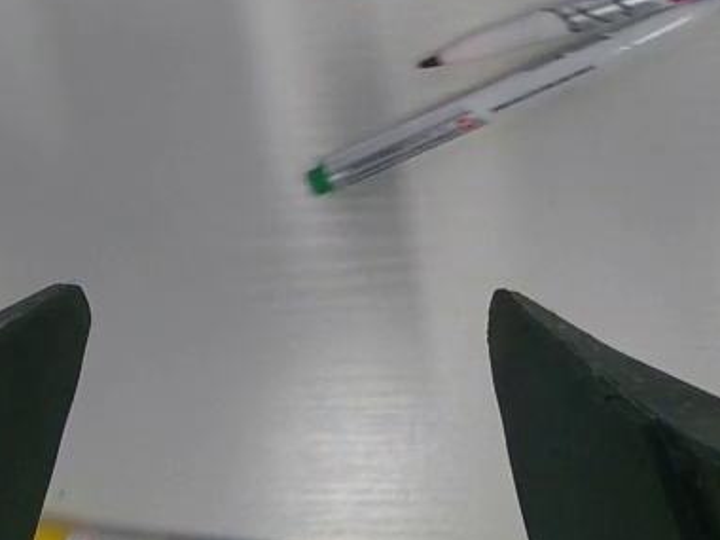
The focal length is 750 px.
<question>From the camera's view, does putting your hand on the left side of the green cap at [319, 179] and pushing move the green cap at [319, 179] toward the yellow cap at [57, 533]?</question>
<answer>no</answer>
<question>In the camera view, does sliding the yellow cap at [57, 533] away from the green cap at [319, 179] mean moving it left or right?</question>
<answer>left</answer>
